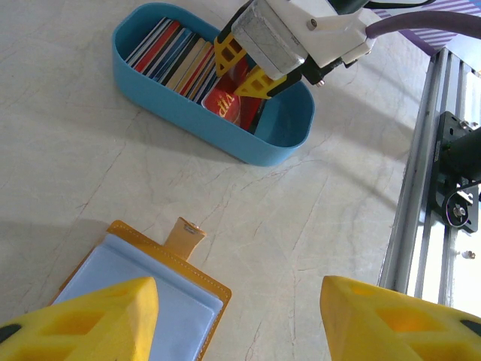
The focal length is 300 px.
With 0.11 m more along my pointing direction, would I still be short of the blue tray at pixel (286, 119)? Yes
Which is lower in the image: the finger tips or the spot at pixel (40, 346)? The spot at pixel (40, 346)
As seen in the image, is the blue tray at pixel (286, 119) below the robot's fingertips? No
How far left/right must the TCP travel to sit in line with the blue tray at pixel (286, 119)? Right by 5.4 cm
